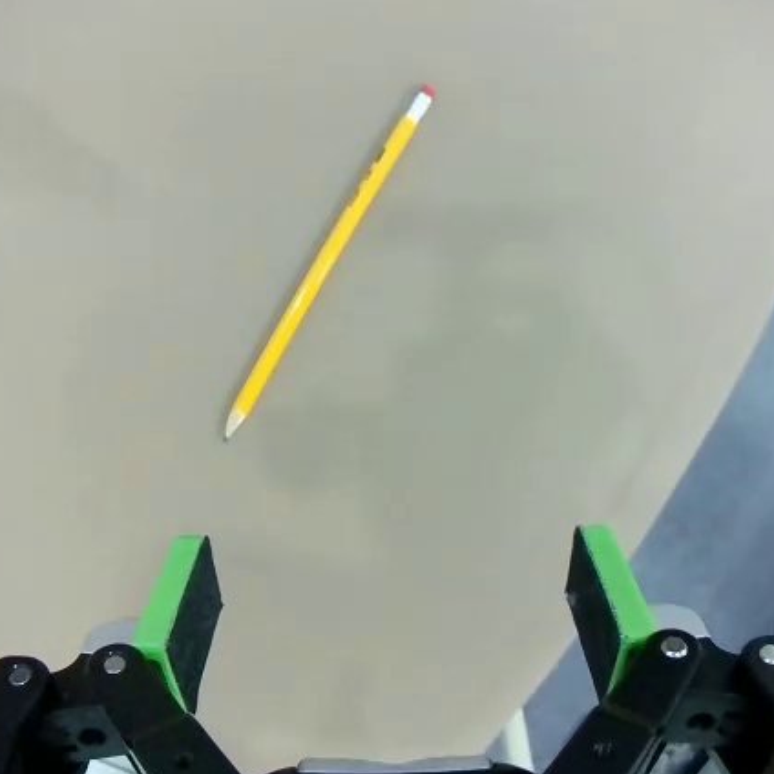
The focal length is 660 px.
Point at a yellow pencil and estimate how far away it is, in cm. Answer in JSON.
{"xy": [406, 128], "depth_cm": 27.9}
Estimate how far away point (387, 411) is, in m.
0.313
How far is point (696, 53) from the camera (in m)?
0.296
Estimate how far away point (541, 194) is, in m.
0.301
